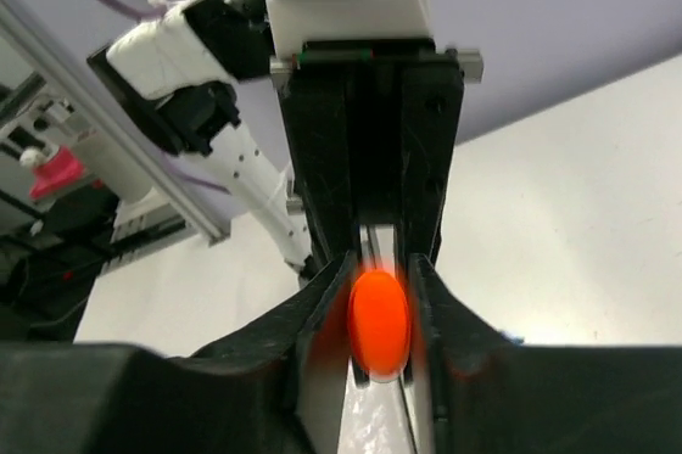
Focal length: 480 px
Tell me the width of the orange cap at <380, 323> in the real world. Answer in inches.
0.6 inches
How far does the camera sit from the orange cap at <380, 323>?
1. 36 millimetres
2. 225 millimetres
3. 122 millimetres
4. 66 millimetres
3
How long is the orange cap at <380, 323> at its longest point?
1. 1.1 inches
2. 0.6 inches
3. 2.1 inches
1
